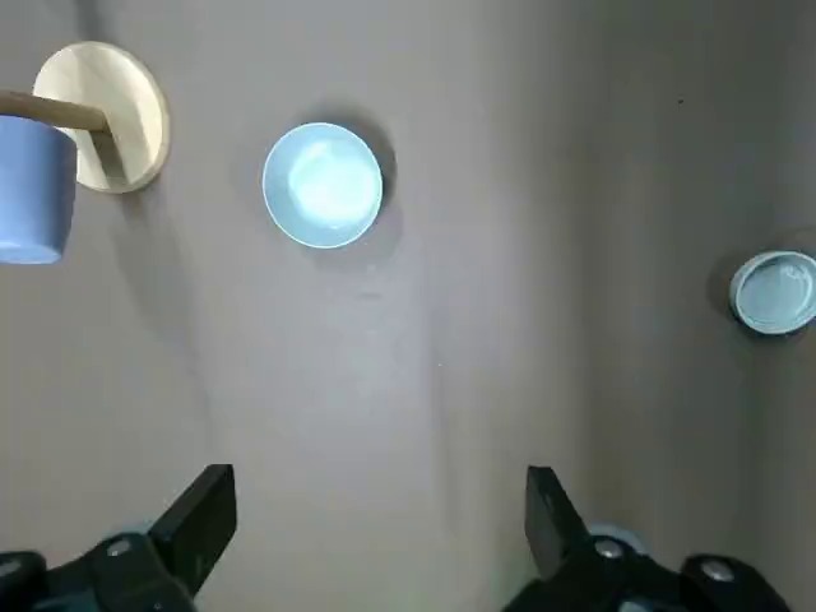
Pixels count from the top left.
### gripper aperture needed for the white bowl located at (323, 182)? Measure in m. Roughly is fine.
I'd say 0.12m.

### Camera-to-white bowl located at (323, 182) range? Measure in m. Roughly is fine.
The camera is 0.52m from the white bowl located at (323, 182).

